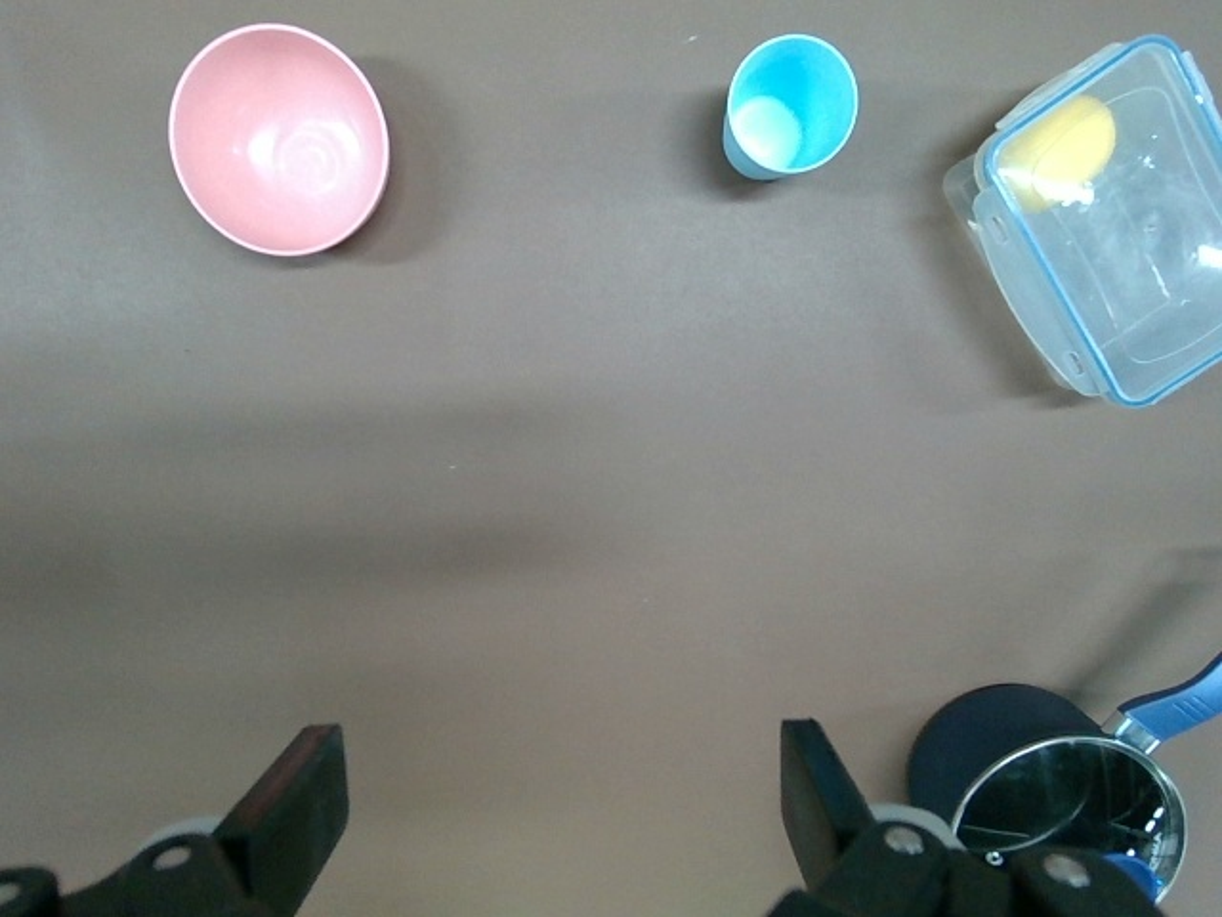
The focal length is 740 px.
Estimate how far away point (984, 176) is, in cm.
46.2
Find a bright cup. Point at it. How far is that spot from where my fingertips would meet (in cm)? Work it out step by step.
Where the fingertips would meet: pixel (567, 730), depth ≈ 16.4 cm
Bright cup: pixel (791, 106), depth ≈ 49.2 cm
Ahead = object depth - fingertip depth = 49.2 - 16.4 = 32.8 cm
Right of the fingertips ≈ 12.8 cm
Down from the fingertips ≈ -29.8 cm
Straight-line distance = √(ahead² + right² + down²) = √(32.8² + 12.8² + (-29.8)²) = 46.1 cm
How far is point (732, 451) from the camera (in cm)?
55.1
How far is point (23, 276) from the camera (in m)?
0.52
